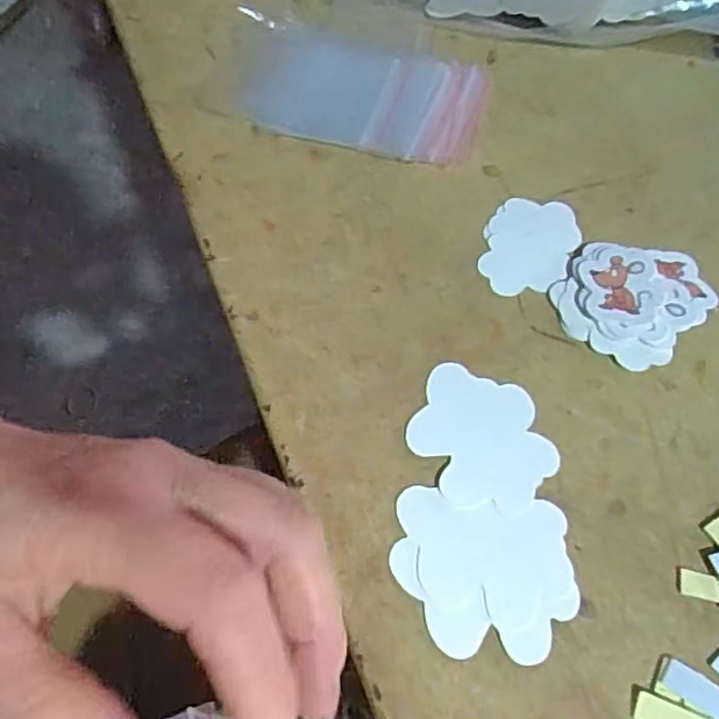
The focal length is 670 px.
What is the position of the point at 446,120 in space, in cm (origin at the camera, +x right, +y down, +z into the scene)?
(4.5, -12.4, 34.9)

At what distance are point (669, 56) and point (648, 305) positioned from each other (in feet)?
0.620

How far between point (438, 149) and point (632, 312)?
0.414ft

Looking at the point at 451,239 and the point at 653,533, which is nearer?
the point at 653,533

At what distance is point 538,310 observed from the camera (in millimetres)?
299

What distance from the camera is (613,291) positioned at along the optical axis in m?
0.293

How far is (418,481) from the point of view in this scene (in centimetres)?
25.8

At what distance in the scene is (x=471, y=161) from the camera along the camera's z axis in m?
0.340

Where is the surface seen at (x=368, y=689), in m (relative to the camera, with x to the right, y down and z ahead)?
(0.003, 0.110, 0.224)

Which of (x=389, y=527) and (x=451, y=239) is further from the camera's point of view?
(x=451, y=239)

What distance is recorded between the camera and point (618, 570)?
243 millimetres

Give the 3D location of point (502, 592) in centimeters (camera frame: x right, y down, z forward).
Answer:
(5.0, 8.2, 23.6)

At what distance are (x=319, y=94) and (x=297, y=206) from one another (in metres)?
0.079

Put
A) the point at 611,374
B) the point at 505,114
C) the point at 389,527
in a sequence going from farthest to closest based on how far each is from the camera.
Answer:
the point at 505,114 > the point at 611,374 > the point at 389,527

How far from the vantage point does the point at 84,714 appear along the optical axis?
0.163m

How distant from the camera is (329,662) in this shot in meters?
0.182

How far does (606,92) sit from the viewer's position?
1.208 feet

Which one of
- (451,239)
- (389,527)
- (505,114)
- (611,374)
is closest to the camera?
(389,527)

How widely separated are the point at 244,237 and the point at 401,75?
0.139m

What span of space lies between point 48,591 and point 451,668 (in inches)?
5.14

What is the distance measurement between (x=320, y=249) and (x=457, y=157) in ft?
0.291

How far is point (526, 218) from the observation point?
1.058 feet

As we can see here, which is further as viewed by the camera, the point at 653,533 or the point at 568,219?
the point at 568,219
